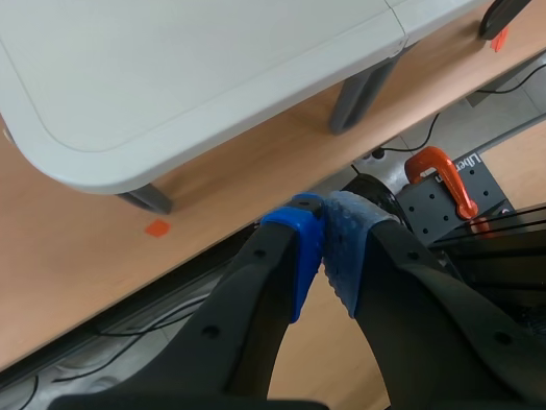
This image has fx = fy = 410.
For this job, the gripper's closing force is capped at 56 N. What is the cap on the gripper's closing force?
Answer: 56 N
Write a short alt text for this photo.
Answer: A robot gripper with blue-covered fingertips hovers near a white folding-style table on a wooden surface.
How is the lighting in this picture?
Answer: The scene is lit well enough to see clearly, though the gripper and the gaps between surfaces look dark.
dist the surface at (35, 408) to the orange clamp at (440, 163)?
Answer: 125.9 centimetres.
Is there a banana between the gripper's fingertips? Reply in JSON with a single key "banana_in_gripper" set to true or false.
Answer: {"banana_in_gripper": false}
